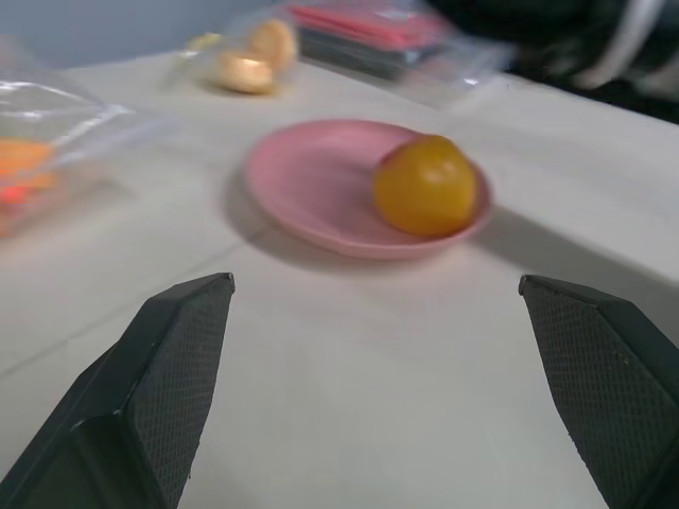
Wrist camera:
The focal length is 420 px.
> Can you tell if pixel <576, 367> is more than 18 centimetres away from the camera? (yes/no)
no
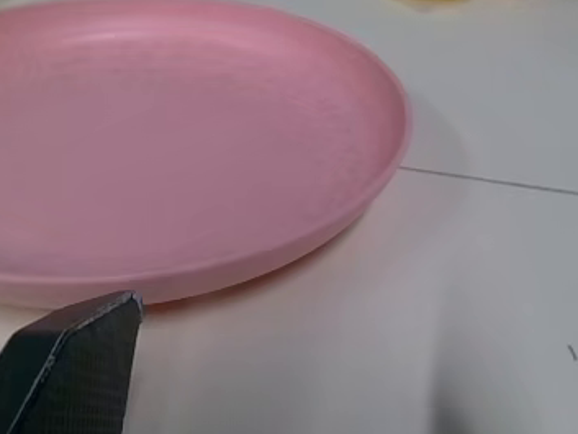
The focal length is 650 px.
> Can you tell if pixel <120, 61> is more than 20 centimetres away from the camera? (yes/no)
yes
